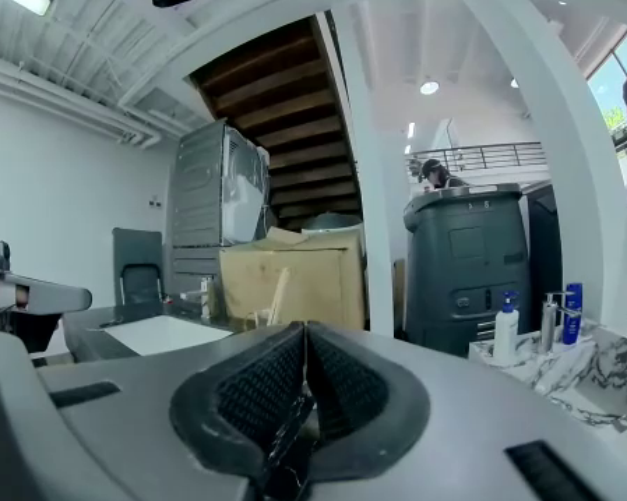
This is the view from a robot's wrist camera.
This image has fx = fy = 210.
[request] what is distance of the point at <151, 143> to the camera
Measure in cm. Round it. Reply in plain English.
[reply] The distance from the camera to the point at <151, 143> is 201 cm.
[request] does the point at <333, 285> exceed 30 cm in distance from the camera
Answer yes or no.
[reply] Yes.
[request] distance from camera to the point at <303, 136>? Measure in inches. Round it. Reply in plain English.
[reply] From where the picture was taken, the point at <303, 136> is about 73 in away.
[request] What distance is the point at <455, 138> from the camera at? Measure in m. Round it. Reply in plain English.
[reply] In camera coordinates, the point at <455, 138> has a depth of 4.10 m.
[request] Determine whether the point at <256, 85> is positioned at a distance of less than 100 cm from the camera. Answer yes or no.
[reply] No.
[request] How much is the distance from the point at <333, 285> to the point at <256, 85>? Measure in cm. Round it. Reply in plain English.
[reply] The point at <256, 85> lies at a distance from the point at <333, 285> of about 190 cm.
